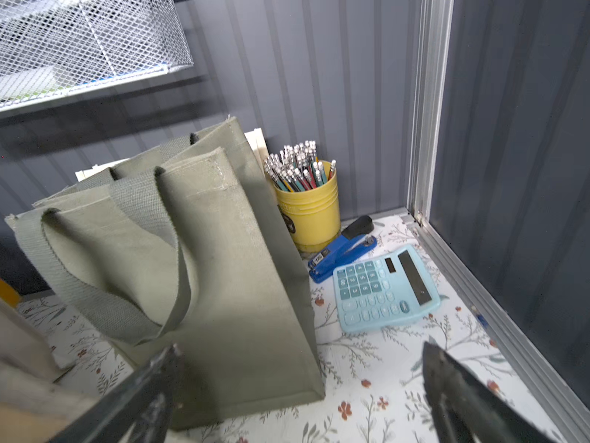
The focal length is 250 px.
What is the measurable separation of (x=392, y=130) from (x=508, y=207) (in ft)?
0.77

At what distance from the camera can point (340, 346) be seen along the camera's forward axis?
0.36 m

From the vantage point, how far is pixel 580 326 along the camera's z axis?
282 millimetres

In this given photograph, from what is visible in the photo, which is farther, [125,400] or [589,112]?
[589,112]

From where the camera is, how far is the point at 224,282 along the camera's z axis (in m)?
0.25

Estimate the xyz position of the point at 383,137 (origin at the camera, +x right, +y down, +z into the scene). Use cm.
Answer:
(17.9, -15.8, 49.2)

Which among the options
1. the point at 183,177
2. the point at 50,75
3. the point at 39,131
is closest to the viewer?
the point at 183,177

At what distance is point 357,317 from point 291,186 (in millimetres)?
218

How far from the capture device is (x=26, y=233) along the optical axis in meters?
0.22

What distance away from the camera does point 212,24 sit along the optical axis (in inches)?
14.82

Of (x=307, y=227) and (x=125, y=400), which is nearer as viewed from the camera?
(x=125, y=400)

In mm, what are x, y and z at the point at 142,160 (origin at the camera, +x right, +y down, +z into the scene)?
(-178, -67, 296)

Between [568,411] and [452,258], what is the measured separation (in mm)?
242

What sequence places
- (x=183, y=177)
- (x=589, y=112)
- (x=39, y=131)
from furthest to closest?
(x=39, y=131) → (x=589, y=112) → (x=183, y=177)

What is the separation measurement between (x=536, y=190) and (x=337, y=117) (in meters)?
0.31

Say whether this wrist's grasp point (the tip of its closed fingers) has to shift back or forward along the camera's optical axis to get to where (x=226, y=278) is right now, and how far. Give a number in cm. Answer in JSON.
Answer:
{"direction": "forward", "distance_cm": 15.1}

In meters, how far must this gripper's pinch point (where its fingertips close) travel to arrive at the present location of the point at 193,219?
0.15

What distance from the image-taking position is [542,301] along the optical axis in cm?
32.5

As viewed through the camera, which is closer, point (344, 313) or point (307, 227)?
point (344, 313)

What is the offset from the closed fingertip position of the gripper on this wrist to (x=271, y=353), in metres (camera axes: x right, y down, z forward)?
(-0.032, 0.098, 0.203)

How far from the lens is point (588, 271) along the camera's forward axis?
0.26m

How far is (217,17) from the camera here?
372mm

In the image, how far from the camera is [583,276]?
0.27m

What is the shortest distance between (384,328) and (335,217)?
7.42 inches

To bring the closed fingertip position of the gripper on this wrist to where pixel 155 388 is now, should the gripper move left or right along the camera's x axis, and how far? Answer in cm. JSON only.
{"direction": "left", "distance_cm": 4.4}

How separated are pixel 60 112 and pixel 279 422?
56.1 centimetres

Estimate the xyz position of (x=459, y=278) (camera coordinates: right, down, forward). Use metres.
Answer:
(0.287, 0.093, 0.422)
